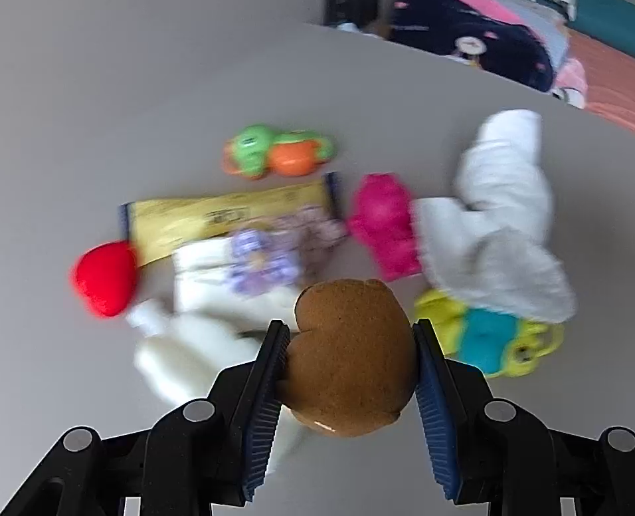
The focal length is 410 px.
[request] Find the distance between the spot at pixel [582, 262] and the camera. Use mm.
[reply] It's 246 mm away.
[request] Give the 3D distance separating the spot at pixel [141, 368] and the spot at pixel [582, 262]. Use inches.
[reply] Close to 11.5 in.
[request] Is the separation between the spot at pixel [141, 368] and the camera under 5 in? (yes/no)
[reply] No
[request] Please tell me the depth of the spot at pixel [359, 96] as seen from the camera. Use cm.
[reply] Roughly 37.5 cm.
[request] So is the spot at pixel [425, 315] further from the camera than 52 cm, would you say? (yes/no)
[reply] No
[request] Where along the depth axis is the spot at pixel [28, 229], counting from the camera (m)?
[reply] It's 0.271 m away.
